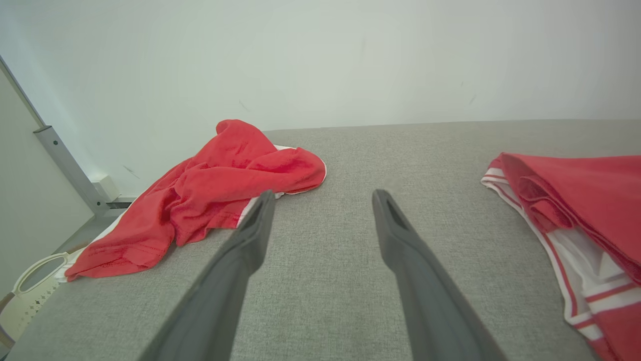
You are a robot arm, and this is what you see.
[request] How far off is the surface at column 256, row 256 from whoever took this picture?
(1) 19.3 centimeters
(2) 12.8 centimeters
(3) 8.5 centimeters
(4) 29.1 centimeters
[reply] (3)
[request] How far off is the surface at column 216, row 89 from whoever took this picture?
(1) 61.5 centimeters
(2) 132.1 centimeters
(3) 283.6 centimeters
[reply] (1)
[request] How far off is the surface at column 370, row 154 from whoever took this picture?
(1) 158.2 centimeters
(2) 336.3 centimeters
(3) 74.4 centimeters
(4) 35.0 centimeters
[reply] (4)
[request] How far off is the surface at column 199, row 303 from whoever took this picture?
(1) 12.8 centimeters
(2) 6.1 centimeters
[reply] (2)
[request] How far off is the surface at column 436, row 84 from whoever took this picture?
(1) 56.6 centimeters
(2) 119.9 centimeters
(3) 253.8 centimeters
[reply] (1)
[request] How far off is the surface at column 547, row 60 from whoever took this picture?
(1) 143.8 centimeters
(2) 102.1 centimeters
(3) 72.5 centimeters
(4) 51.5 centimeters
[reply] (4)
